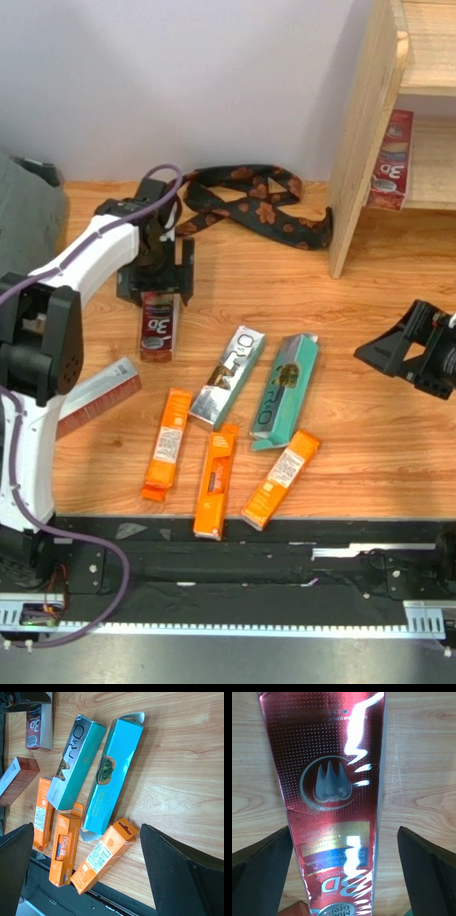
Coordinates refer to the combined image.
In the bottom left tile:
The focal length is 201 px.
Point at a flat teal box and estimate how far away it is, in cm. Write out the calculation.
Pixel: (115, 772)
Opposite edges: (91, 831), (132, 713)
Size in pixels = sqrt((132 - 91)**2 + (831 - 713)**2) = 125 px
True size ~ 19.8 cm
Distance = focal length * true size / size in pixels = 201 * 19.8 / 125 = 31.8 cm
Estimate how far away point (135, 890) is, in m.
0.344
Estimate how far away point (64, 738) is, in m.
0.456
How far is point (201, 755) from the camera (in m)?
0.270
